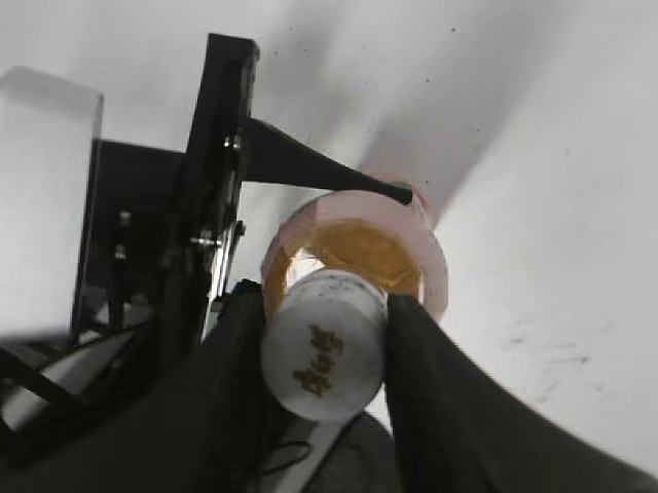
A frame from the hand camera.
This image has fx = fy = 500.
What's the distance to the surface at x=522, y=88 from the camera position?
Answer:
Roughly 11.6 in from the viewpoint.
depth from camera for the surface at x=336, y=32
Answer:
About 12.2 in from the camera.
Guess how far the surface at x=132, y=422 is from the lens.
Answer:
Maybe 2.8 in.
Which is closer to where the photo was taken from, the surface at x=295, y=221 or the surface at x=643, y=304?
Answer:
That would be the surface at x=295, y=221.
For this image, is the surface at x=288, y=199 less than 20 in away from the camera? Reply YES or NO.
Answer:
YES
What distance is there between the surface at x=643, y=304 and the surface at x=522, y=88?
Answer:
Straight line: 5.9 in.
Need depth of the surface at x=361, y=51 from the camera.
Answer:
The depth is 12.1 in.
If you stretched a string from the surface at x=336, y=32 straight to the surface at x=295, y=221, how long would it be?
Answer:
Close to 7.3 in.
